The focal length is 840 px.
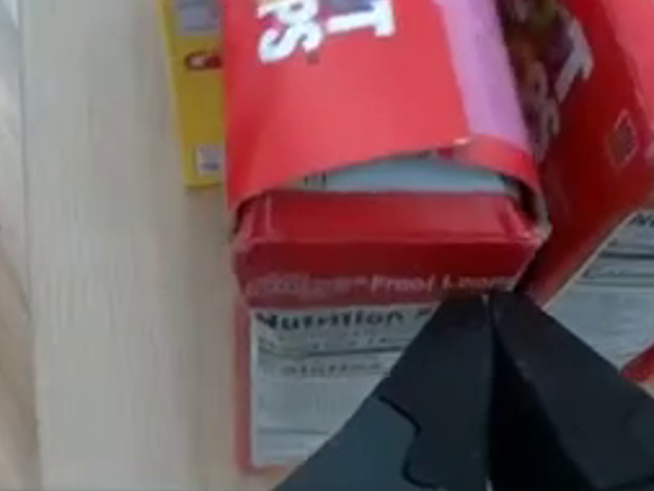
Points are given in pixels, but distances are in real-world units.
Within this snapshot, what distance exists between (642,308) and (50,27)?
7.49 inches

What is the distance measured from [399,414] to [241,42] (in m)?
0.060

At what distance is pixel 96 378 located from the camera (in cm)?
20.7

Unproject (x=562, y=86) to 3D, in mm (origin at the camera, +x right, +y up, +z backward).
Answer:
(38, 25, -130)

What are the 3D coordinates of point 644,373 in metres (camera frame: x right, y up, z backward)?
(0.084, -0.034, -0.216)

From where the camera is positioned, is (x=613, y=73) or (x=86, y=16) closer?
(x=613, y=73)

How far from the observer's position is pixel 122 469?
7.78 inches

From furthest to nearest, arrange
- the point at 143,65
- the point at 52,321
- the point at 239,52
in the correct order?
the point at 143,65 → the point at 52,321 → the point at 239,52

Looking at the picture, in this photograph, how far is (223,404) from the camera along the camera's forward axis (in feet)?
0.675

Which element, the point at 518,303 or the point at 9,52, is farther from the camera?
the point at 9,52

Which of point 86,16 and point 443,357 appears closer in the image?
point 443,357

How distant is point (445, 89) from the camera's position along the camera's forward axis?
103 millimetres

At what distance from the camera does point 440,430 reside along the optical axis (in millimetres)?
69

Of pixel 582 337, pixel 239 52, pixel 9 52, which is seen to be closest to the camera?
pixel 239 52

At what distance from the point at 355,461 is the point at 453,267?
0.159 feet

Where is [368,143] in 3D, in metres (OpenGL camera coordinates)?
(0.005, 0.012, -0.099)

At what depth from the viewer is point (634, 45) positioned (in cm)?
11.1

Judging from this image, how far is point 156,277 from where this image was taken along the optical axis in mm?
220

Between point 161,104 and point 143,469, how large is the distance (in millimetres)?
103

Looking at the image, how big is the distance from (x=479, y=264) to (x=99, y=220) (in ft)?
0.466

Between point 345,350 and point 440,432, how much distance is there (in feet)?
0.212

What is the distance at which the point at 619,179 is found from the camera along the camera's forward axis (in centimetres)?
11.6

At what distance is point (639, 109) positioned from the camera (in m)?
0.109
